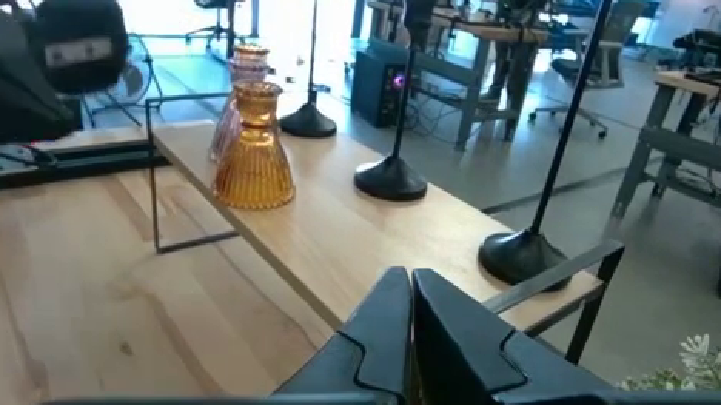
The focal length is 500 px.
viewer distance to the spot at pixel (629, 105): 4.55 m
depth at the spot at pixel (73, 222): 0.62 m
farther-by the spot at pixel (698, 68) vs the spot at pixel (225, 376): 2.18 m
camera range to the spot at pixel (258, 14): 4.52 m
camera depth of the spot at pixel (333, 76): 4.44 m
